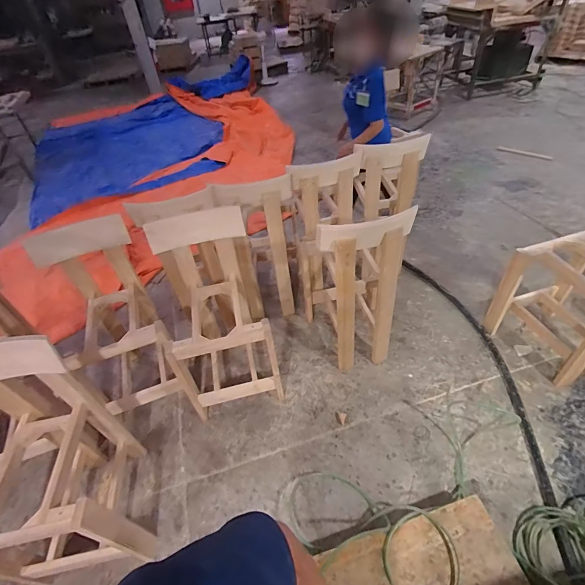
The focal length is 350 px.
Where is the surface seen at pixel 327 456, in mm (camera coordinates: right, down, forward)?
(159, 741, 1569)

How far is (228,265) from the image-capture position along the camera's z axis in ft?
5.317

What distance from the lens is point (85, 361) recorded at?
136.1 cm

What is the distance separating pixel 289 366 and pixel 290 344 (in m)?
0.130

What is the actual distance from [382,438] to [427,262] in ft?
4.333

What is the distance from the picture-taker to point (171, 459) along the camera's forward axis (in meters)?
1.573

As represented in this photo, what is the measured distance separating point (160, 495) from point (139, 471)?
0.162 m

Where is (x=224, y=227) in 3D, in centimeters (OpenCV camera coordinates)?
(-29.1, -27.8, 149.3)

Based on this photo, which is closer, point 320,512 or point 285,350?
point 320,512

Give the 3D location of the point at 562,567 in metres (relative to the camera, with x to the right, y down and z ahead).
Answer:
(0.961, 0.978, 1.237)

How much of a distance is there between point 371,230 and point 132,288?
1089mm

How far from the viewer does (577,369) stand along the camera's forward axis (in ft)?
5.172

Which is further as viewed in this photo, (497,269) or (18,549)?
(497,269)

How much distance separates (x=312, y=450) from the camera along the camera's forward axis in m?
1.599

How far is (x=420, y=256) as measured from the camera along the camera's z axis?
8.176 ft

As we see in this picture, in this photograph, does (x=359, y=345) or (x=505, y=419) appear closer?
(x=505, y=419)

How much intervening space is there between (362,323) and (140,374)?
1.303 metres

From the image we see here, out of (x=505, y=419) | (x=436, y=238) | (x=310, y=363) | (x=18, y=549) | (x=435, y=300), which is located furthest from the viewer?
(x=436, y=238)

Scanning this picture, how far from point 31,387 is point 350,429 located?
1319 mm

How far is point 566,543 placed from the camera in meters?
1.276

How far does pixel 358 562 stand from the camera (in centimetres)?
121.9

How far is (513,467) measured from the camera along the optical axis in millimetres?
1484

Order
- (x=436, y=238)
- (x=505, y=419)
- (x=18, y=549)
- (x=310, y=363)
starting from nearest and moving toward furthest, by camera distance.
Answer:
(x=18, y=549) → (x=505, y=419) → (x=310, y=363) → (x=436, y=238)
